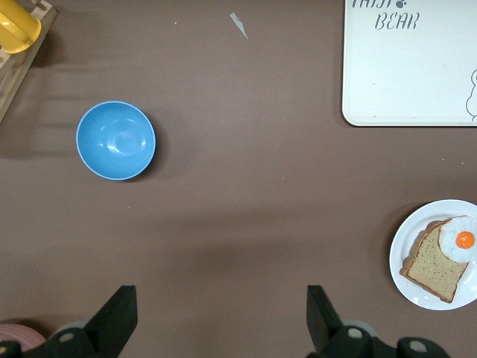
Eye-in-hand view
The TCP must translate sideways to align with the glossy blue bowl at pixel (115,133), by 22.0 cm to the left.
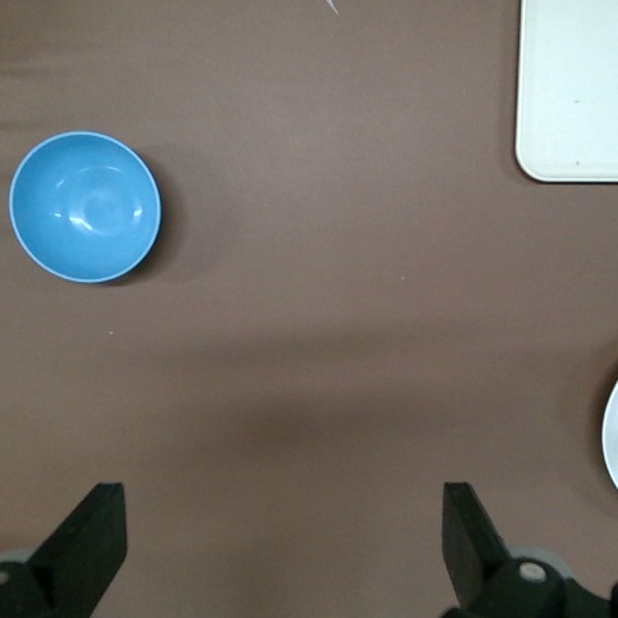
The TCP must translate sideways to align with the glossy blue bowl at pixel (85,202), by 21.6 cm to the left.
